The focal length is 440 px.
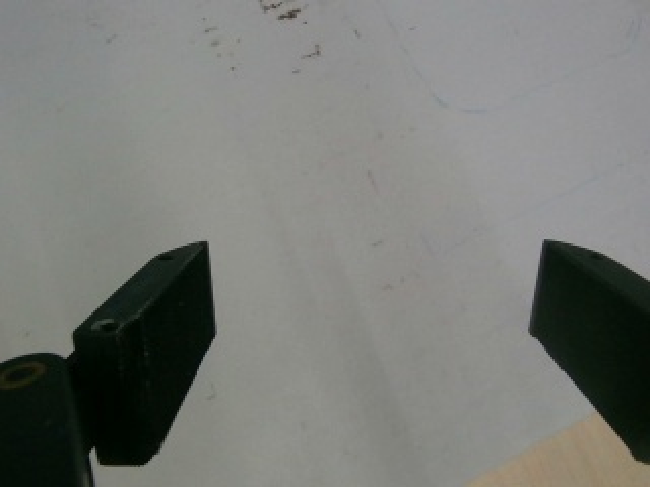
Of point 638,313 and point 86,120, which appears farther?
point 86,120

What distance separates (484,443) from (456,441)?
16 millimetres

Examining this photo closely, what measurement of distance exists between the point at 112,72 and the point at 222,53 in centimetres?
7.1

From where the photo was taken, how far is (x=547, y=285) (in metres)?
0.096

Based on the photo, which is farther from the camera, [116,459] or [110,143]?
[110,143]

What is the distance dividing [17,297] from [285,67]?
0.212 m

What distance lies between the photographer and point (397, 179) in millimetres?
277

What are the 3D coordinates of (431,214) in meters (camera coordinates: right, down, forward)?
(0.066, -0.018, 0.274)

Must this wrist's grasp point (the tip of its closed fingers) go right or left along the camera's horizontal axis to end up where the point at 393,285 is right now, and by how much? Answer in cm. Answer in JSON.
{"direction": "right", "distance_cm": 3.0}

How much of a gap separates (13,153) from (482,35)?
0.314m

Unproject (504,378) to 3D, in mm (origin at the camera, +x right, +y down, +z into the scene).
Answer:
(105, 79, 254)

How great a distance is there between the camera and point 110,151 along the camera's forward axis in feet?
0.893

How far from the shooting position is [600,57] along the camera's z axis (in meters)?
0.304

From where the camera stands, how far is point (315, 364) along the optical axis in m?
0.251

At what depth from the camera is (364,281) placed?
263 millimetres

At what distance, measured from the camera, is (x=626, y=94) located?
299 millimetres

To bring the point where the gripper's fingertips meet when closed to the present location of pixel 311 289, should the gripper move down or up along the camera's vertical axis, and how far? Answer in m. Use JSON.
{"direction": "down", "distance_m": 0.020}

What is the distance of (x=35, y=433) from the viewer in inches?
2.09

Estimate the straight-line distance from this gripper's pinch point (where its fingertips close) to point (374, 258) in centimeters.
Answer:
15.5

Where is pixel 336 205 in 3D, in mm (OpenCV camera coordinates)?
(7, -23, 272)

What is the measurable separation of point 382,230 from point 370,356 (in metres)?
0.075

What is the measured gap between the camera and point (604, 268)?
83mm

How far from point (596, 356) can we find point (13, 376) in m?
0.097

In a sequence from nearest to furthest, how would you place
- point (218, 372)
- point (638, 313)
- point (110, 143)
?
point (638, 313), point (218, 372), point (110, 143)

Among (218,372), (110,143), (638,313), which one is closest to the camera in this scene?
(638,313)

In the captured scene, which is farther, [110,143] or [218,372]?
[110,143]

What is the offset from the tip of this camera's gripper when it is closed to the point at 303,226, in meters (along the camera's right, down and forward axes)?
(-0.023, -0.017, 0.156)
